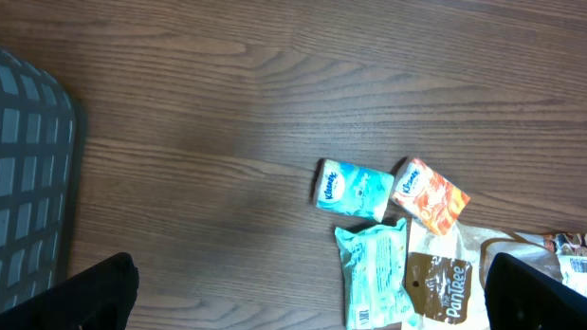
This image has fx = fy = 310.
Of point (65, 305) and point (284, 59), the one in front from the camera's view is point (65, 305).
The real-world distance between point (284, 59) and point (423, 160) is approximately 19 cm.
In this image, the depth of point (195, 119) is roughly 33 cm.
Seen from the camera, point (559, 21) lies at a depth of 35 cm.
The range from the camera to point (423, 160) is 35 cm.
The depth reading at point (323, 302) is 35 cm.
